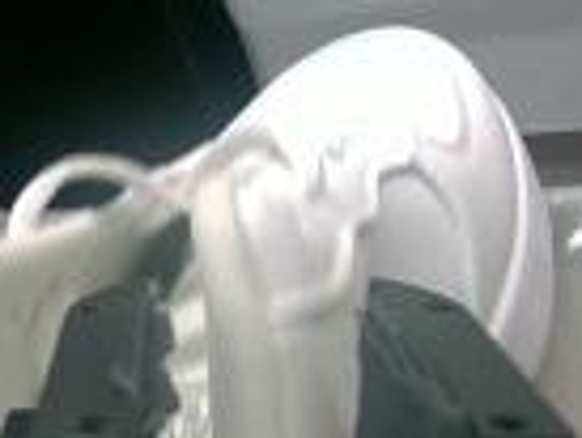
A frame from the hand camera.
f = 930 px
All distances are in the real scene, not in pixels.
- pixel (x=19, y=95) ↔ pixel (x=150, y=87) distance: 0.21 meters.
- pixel (x=125, y=91) depth: 1.38 meters.
- measured distance pixel (x=142, y=10) to pixel (x=125, y=99): 0.15 meters.
- depth reading for pixel (x=571, y=227): 0.26 meters.
- measured depth of pixel (x=19, y=95): 1.39 meters.
